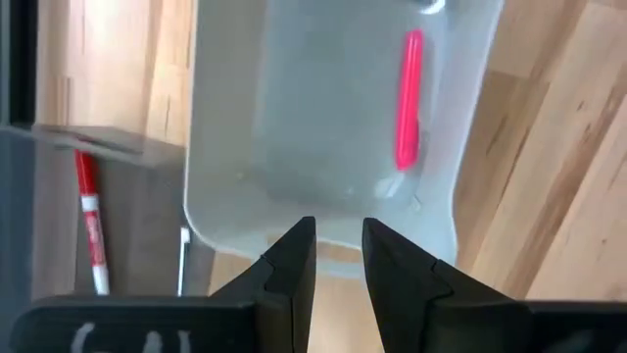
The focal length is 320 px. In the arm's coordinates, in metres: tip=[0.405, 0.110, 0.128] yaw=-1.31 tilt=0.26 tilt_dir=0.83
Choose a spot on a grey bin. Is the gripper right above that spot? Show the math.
Grey bin: at (245, 117)
Where the gripper would land: (354, 185)
Offset right in the image ≈ -0.073 m
Offset up in the image ≈ 0.046 m
Image right, in the arm's axes = (cos(yaw), sin(yaw)) = (cos(-1.31), sin(-1.31)) = (0.258, -0.966)
Image up, in the arm's axes = (-sin(yaw), cos(yaw)) = (0.966, 0.258)
Move = offset right * image right + offset up * image up = -0.073 * (0.258, -0.966) + 0.046 * (0.966, 0.258) = (0.026, 0.082) m
Target = tip + move = (0.405, 0.110) + (0.026, 0.082) = (0.431, 0.192) m
Distance to move = sqrt(0.026^2 + 0.082^2) = 0.086 m
Lined up (within 0.02 m)? 0.086 >= 0.02, so no
